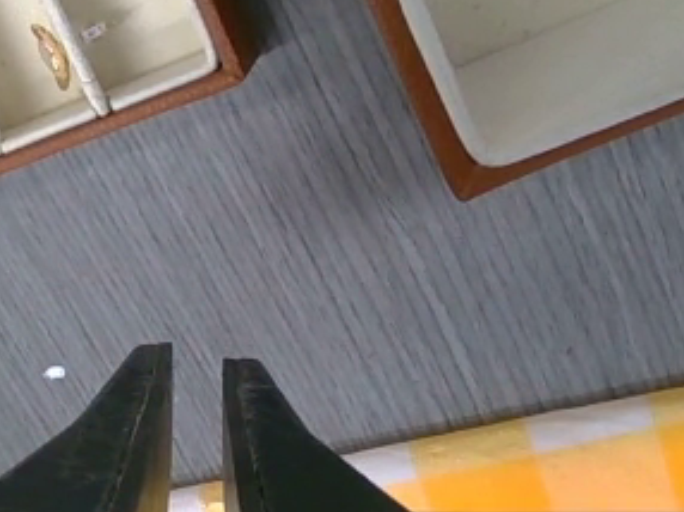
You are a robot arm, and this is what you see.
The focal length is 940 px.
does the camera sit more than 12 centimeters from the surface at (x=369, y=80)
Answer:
yes
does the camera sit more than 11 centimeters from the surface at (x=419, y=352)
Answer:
yes
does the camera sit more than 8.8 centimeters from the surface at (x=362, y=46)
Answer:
yes
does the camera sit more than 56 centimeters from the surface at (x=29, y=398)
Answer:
no
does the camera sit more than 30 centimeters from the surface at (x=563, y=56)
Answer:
no
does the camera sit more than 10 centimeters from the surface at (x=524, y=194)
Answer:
yes
